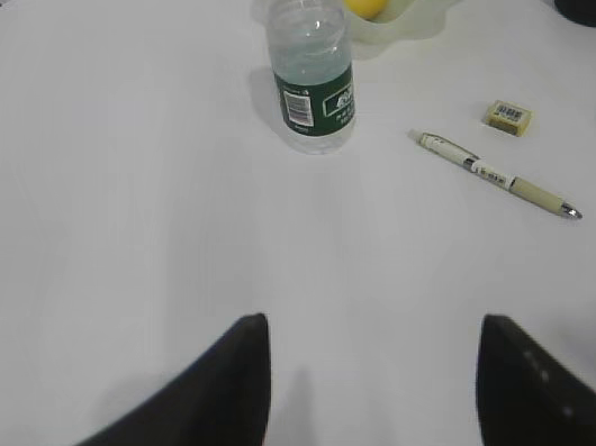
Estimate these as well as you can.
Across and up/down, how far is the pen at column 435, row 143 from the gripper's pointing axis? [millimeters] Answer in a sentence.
To line the gripper up with the pen at column 435, row 143 in its own frame, it should move 57 millimeters to the right and 37 millimeters down.

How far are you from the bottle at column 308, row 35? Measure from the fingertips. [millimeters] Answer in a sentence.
The straight-line distance between the gripper tips and the bottle at column 308, row 35 is 291 millimeters.

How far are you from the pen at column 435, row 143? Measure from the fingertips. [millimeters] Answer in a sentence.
The straight-line distance between the gripper tips and the pen at column 435, row 143 is 346 millimeters.

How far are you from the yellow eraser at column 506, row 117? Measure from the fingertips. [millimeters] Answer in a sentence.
The straight-line distance between the gripper tips and the yellow eraser at column 506, row 117 is 372 millimeters.

